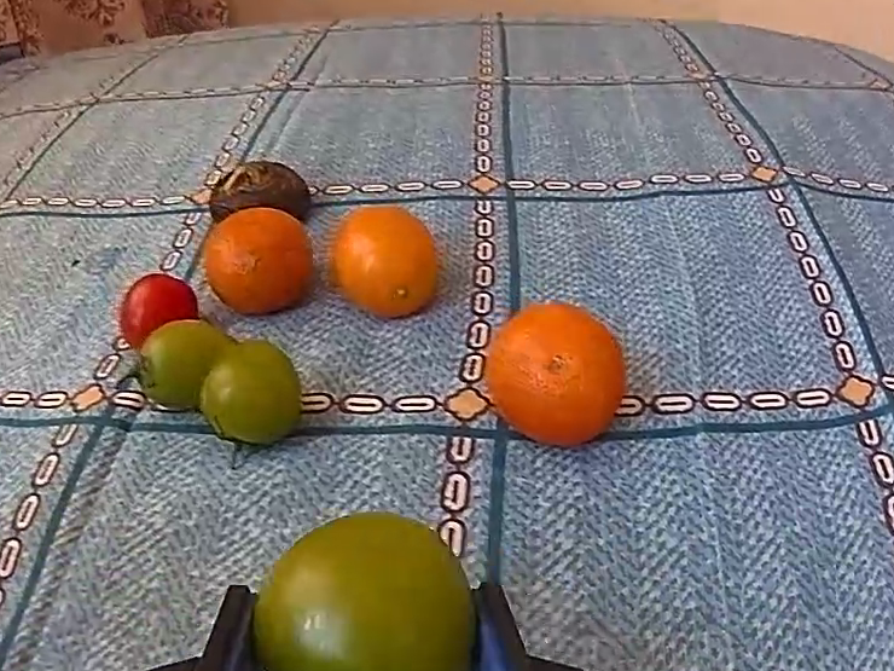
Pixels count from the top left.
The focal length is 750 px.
<question>Which way would a fan aimed from the red tomato at <160, 296> at the orange fruit at <555, 363> push the air, right or left as seen by the camera?
(A) left
(B) right</question>
<answer>(B) right</answer>
<question>To drag the red tomato at <160, 296> away from the orange fruit at <555, 363>, should I pull it leftward in the picture?
(A) no
(B) yes</question>
<answer>(B) yes</answer>
